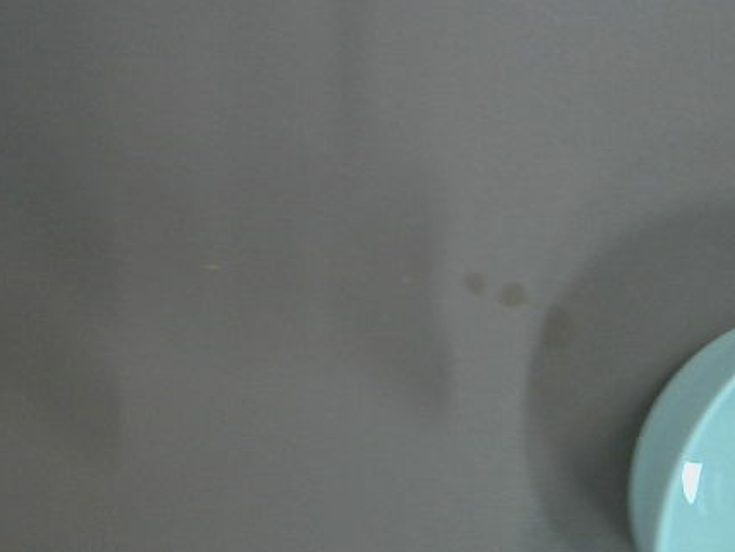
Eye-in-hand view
What's the camera depth reading for the point at 597,11? Roughly is fine. approximately 21 centimeters
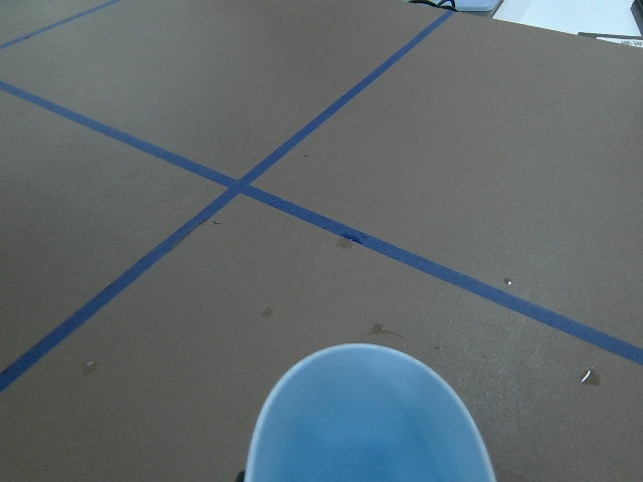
What's the camera depth reading for the point at 251,429? Roughly is fine. approximately 21 centimeters
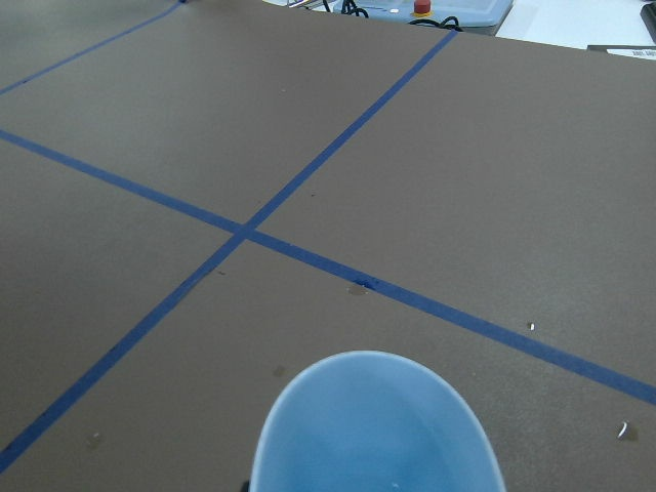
What's the camera depth reading for the point at 566,431? Roughly is fine. approximately 22 centimeters
